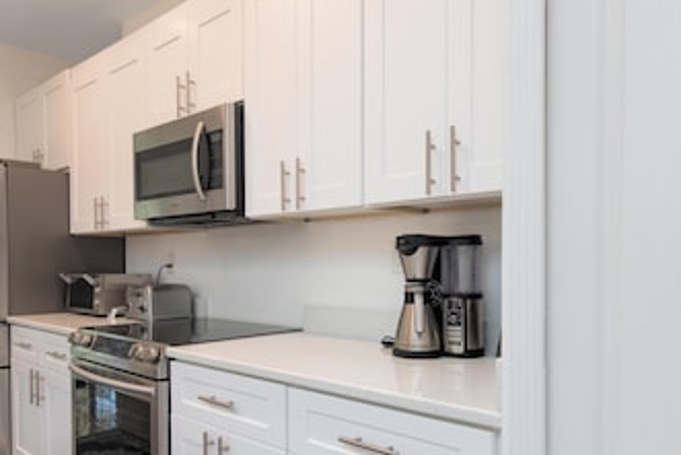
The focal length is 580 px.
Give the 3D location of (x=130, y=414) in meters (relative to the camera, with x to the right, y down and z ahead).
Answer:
(-0.76, 0.69, 2.10)

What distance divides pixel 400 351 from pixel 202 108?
137 cm

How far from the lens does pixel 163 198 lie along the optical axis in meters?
2.59

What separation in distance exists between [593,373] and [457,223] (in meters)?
1.08

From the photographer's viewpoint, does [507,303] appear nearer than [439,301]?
Yes

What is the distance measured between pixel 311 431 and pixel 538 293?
78cm

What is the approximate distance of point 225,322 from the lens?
9.29ft

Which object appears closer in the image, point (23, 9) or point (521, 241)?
point (521, 241)

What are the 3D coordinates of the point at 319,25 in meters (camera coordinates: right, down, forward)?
(-0.06, -0.65, 1.99)

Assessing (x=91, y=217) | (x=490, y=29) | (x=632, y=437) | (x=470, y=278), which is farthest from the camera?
(x=91, y=217)

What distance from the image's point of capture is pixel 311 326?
2369mm

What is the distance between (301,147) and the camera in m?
2.05

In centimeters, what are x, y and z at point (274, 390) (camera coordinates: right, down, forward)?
(-18, 46, 160)

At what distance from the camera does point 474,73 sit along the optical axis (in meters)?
1.56

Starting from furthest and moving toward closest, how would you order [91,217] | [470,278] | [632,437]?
1. [91,217]
2. [470,278]
3. [632,437]

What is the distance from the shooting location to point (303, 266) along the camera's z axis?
2489 mm

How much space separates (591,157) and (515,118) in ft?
0.49

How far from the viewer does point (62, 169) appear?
138 inches

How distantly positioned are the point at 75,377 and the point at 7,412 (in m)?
1.13

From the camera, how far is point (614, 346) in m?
0.88

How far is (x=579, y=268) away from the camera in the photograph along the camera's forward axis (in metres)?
0.93

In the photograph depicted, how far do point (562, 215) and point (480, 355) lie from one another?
2.90ft

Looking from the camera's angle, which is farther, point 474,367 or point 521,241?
point 474,367
